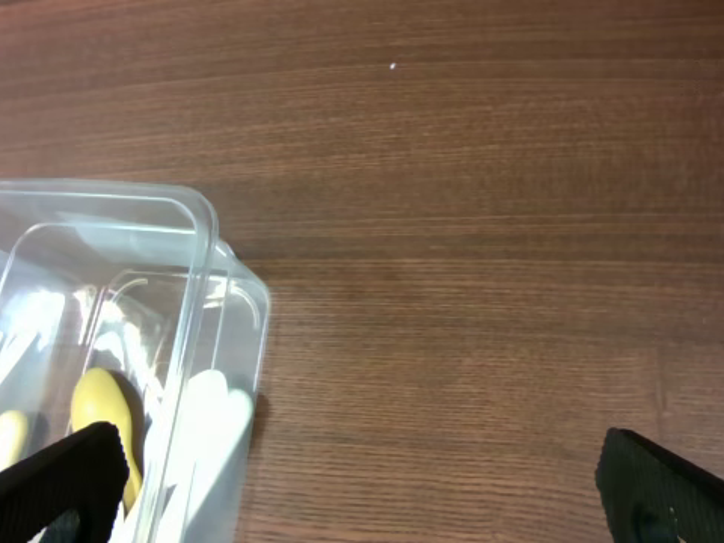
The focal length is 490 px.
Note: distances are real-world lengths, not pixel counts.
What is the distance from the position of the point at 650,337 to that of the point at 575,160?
0.102 m

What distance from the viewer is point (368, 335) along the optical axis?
0.264 meters

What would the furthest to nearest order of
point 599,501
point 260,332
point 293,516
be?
1. point 260,332
2. point 293,516
3. point 599,501

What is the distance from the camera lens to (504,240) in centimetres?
26.6

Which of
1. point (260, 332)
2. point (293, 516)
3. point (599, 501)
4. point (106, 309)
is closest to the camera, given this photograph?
point (599, 501)

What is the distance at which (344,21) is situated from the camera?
328mm

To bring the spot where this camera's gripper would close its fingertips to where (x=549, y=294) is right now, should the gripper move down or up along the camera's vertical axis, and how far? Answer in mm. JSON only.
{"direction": "up", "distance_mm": 22}

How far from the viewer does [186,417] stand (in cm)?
25.4

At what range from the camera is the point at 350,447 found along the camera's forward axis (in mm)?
249

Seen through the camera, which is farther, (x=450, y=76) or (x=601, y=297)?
(x=450, y=76)

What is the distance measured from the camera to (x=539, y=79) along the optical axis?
29.0 cm

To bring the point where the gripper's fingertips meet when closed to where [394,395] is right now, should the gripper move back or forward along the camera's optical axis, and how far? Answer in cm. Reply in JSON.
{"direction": "forward", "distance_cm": 15.8}

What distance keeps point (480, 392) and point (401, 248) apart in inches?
3.46

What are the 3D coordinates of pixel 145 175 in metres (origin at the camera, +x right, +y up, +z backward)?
(-0.143, 0.063, -0.321)

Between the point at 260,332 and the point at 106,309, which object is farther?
the point at 106,309

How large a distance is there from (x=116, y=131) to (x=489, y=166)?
0.251 metres

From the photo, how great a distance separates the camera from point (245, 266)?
0.950ft

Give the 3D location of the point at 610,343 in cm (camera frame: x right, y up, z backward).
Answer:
(12.3, -3.5, -24.2)

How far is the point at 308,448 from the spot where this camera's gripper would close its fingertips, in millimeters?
170

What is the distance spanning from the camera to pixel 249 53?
1.097 ft

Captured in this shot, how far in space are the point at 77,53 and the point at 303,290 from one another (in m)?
0.266

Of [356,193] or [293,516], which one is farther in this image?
[356,193]

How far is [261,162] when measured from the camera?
1.009 feet

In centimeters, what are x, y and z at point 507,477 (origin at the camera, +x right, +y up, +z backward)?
(6.9, -9.8, -23.3)

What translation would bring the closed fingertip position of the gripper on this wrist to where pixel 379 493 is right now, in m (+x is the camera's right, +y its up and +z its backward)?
(0.009, -0.075, -0.146)

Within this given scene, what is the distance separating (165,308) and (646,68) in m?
0.314
